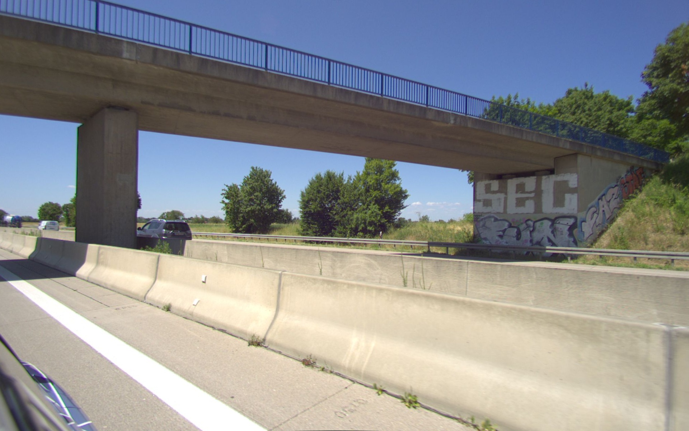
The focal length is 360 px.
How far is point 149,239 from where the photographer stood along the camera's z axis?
12433mm

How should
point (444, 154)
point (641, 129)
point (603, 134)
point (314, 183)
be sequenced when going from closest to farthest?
point (444, 154) → point (603, 134) → point (314, 183) → point (641, 129)

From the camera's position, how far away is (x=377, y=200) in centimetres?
3287

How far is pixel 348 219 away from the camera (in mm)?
33283

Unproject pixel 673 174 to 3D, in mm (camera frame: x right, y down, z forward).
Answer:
(22462, -2583, 24096)

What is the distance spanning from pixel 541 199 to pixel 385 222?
520 inches

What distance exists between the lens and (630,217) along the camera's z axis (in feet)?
71.3

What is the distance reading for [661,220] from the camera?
20.5 metres

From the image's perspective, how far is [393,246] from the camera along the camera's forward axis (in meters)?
29.5

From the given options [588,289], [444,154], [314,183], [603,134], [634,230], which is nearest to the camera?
[588,289]

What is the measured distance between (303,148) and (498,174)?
46.3 ft

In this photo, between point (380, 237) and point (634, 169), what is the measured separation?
18.5 meters

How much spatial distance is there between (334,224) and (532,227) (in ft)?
56.1

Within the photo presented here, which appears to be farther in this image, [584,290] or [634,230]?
[634,230]

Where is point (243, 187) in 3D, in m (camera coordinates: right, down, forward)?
(-12.77, -3.42, 47.55)

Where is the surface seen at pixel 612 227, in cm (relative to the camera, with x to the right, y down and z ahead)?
(1686, 79, 2211)

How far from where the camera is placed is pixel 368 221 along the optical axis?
31964 millimetres

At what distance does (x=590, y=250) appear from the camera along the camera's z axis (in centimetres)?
1792

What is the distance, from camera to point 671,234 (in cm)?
1960

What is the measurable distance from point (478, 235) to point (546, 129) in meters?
8.14

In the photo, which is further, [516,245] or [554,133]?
[516,245]

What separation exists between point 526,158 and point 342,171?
58.0 feet

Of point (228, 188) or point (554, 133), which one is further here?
point (228, 188)
